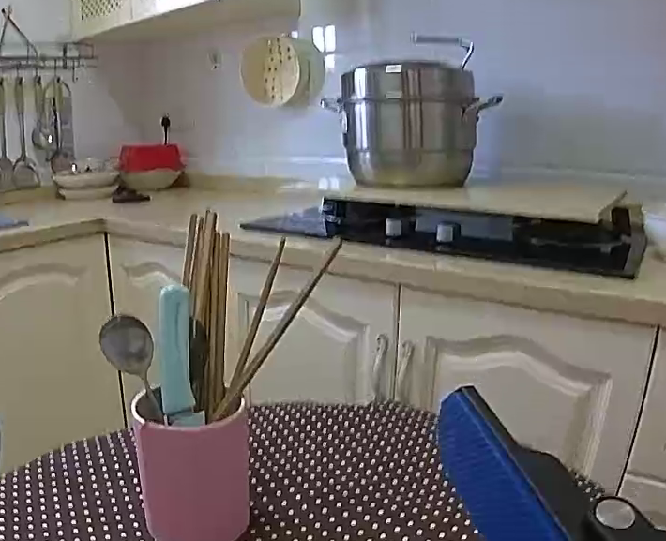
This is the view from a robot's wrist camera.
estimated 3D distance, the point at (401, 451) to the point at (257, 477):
0.136m
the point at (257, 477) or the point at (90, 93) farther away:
the point at (90, 93)
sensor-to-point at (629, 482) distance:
0.710m
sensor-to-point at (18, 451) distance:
1.188m
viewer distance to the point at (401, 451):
0.521m
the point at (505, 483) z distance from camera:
0.093m
